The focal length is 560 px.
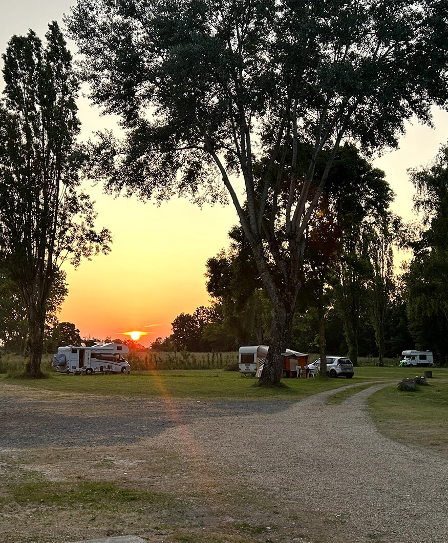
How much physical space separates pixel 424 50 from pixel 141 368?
36174 mm

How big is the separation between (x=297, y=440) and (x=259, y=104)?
54.5 ft

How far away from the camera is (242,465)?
7.76 metres

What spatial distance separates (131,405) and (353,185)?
21.4 metres

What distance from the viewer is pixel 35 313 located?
35.1 m

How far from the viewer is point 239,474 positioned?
23.4 ft

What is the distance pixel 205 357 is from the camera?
5453 centimetres

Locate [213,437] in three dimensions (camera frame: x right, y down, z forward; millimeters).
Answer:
(-200, 3098, 10461)

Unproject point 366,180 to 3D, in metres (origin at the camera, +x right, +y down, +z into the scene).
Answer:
(8.60, -5.47, 33.78)

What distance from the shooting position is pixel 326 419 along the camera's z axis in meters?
14.0

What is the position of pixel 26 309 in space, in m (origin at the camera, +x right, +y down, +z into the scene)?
(-12.54, 2.43, 35.69)

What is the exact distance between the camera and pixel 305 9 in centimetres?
2159

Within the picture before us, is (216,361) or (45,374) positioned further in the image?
(216,361)

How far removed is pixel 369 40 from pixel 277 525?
71.4 feet

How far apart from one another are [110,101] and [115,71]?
5.01 ft

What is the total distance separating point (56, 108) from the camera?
113 ft

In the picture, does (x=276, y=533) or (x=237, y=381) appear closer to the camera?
(x=276, y=533)

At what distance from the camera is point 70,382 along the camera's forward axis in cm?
3125

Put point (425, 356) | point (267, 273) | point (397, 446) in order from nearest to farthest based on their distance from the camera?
point (397, 446), point (267, 273), point (425, 356)

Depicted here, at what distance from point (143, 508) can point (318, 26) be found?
65.7 feet

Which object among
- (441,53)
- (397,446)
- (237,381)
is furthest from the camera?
(237,381)

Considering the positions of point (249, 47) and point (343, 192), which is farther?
point (343, 192)

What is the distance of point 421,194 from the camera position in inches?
1437
